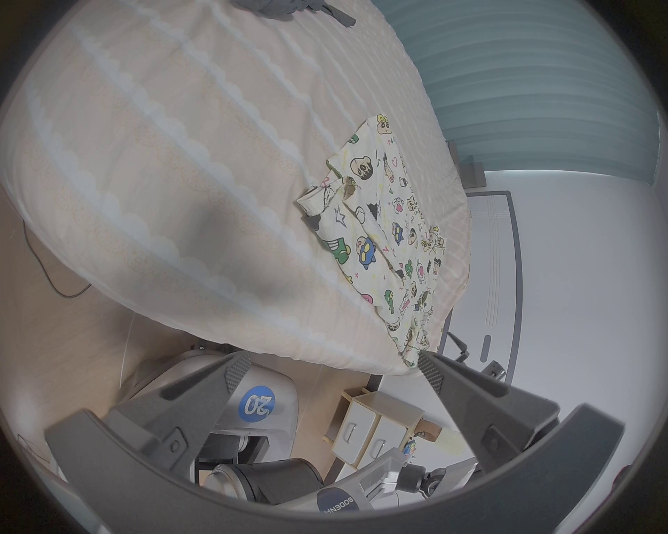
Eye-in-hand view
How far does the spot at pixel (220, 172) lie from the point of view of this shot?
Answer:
Approx. 12.8 centimeters.
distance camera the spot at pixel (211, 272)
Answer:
Approx. 13.4 centimeters.
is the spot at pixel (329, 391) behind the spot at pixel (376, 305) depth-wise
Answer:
Yes.
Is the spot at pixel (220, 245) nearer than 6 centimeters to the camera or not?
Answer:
No.
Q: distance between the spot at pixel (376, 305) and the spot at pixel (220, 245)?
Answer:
Approx. 24.5 centimeters.
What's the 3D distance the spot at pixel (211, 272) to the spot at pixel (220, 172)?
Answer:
Approx. 8.6 centimeters.
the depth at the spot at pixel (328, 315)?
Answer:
Approx. 23.6 centimeters.
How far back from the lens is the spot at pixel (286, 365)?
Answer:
Approx. 68.8 centimeters.
